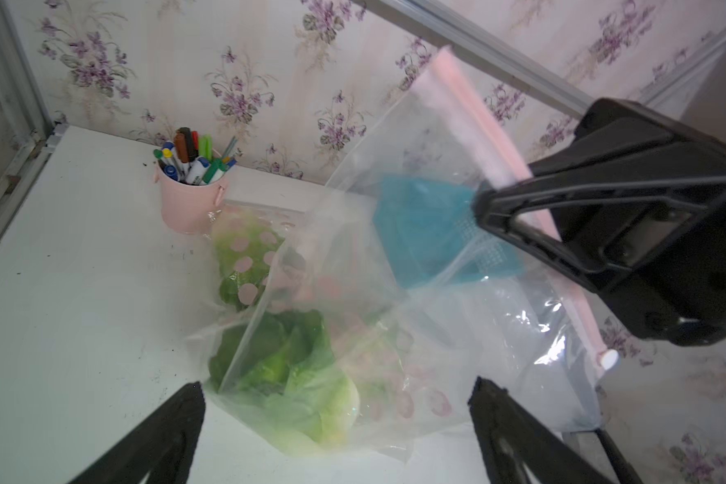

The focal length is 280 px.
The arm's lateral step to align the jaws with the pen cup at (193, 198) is 8.3 inches to the left.
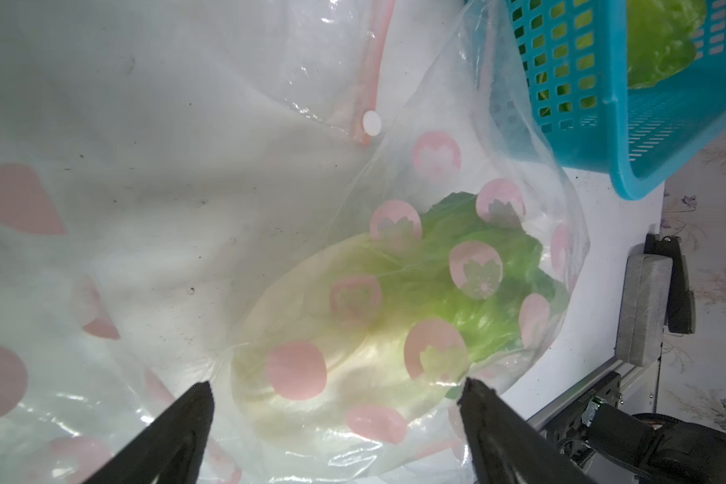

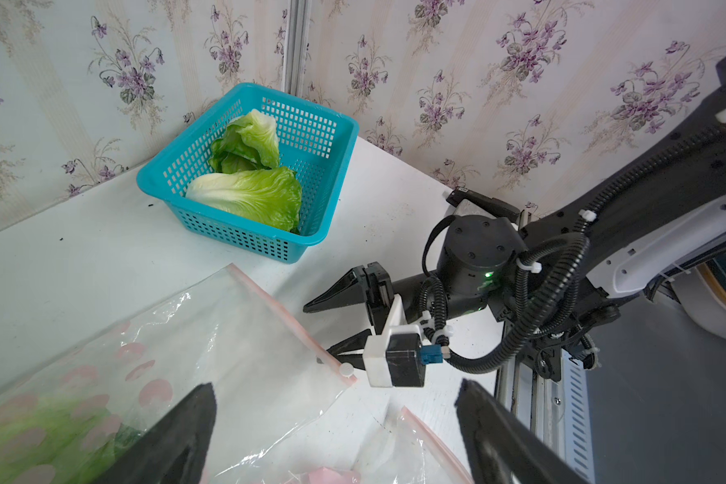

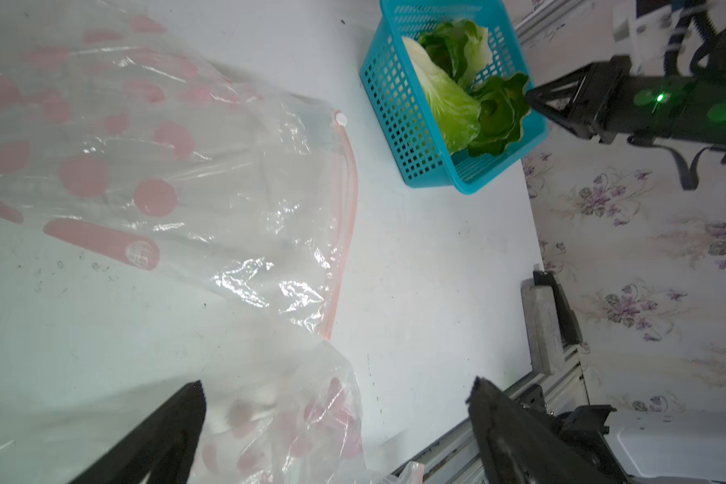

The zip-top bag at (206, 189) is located 10.1 inches from the end effector's fingertips.
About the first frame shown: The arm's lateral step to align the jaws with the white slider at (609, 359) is 6.3 inches to the right.
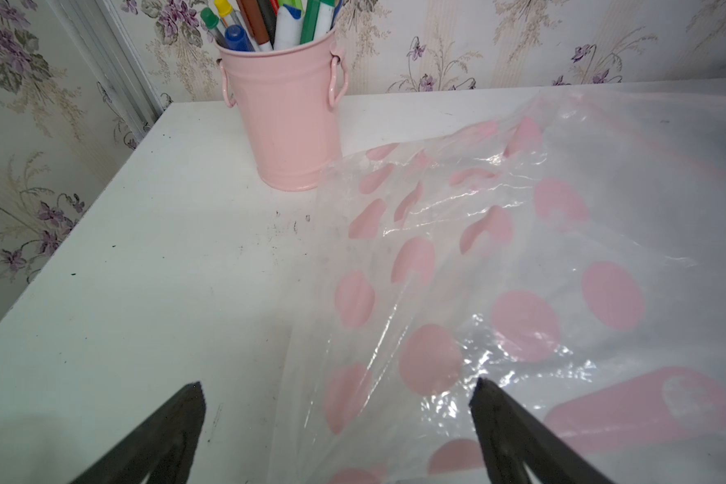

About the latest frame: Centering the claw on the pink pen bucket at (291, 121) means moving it 1.5 inches to the left and 2.7 inches up.
